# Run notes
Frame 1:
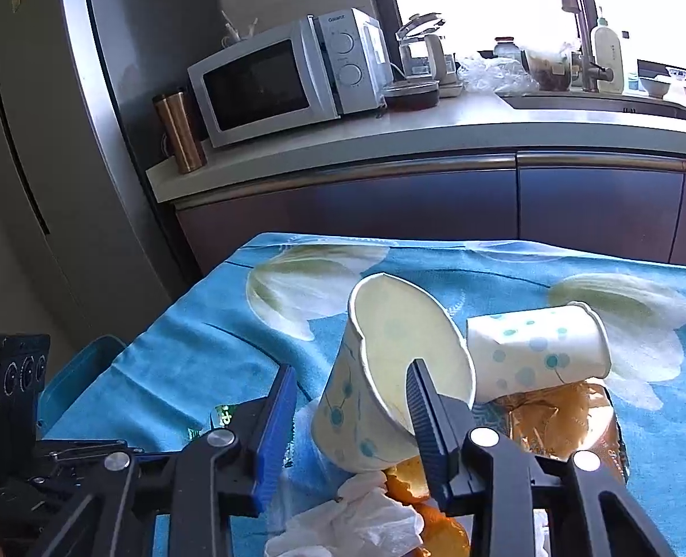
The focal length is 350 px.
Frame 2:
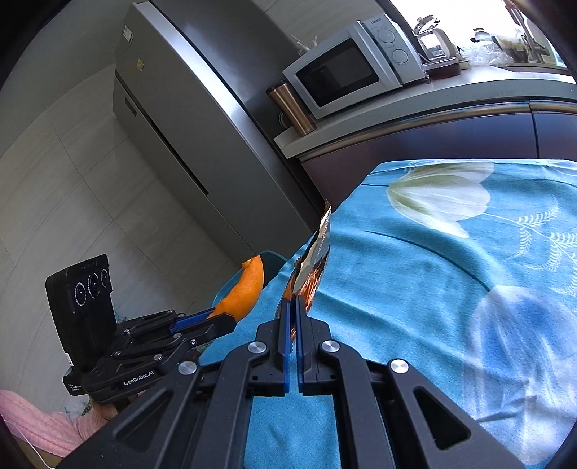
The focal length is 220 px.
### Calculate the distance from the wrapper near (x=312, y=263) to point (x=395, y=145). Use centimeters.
49.3 cm.

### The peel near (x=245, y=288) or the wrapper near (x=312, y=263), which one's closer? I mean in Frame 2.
The wrapper.

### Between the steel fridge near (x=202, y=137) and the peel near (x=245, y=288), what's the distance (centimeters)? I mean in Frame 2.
75.0 cm.

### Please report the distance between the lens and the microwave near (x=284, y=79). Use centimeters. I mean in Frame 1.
67.8 cm.

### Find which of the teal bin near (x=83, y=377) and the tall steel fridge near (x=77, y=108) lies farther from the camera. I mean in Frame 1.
The tall steel fridge.

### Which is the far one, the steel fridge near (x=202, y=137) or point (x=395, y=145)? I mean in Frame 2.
The steel fridge near (x=202, y=137).

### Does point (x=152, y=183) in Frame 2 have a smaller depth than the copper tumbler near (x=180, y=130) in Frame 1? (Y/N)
N.

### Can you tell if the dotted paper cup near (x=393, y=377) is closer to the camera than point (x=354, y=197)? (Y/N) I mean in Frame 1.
Y.

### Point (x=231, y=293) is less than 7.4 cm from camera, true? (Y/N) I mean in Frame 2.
N.

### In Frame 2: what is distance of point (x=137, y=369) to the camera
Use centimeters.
10.5 cm.

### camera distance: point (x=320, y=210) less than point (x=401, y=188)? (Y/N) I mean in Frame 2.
N.

